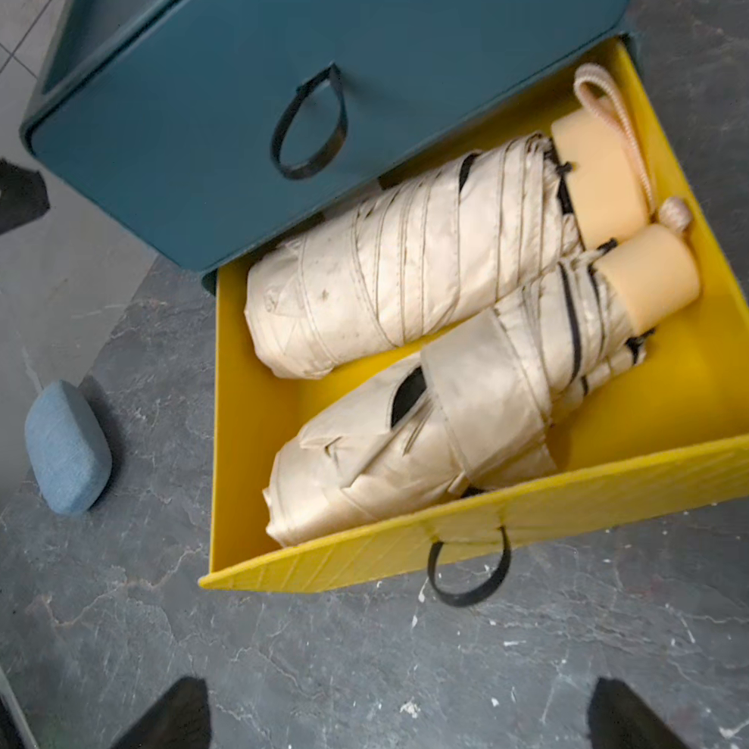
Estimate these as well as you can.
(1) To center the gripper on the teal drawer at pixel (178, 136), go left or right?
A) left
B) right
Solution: A
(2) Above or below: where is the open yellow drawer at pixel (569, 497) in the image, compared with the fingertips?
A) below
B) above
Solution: B
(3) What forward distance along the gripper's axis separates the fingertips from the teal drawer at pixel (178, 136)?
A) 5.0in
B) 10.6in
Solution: A
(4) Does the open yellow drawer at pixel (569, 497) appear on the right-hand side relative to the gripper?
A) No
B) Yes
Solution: B
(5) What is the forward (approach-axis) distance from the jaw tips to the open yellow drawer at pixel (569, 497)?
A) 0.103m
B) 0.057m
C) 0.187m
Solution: B
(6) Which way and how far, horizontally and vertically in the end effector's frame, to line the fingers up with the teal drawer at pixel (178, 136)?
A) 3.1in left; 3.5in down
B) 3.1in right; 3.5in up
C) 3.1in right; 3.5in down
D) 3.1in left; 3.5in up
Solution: D
